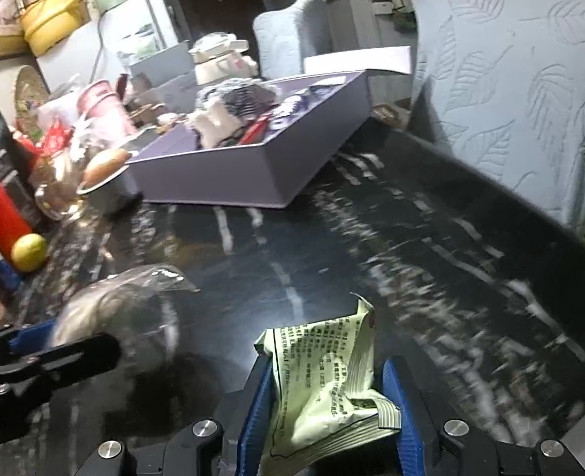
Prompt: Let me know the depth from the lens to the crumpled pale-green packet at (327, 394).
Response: The distance from the camera to the crumpled pale-green packet at (327, 394) is 3.9 inches.

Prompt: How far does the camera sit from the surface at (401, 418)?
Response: In this image, the depth of the surface at (401, 418) is roughly 3.2 inches.

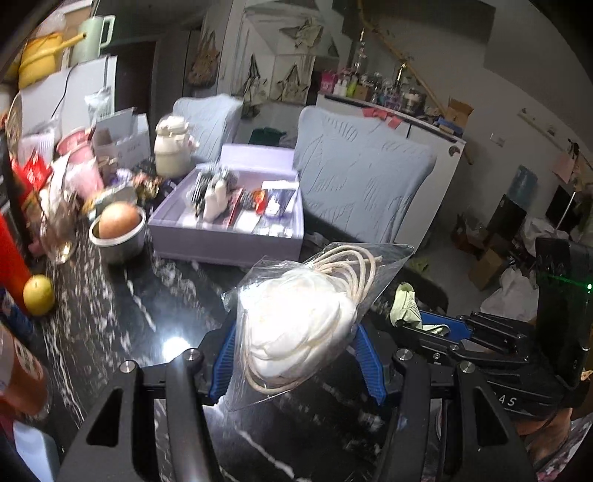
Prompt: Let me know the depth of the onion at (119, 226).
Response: The distance from the camera to the onion at (119, 226) is 9.5 inches.

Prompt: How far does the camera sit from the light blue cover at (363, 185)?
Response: In this image, the depth of the light blue cover at (363, 185) is roughly 24.4 inches.

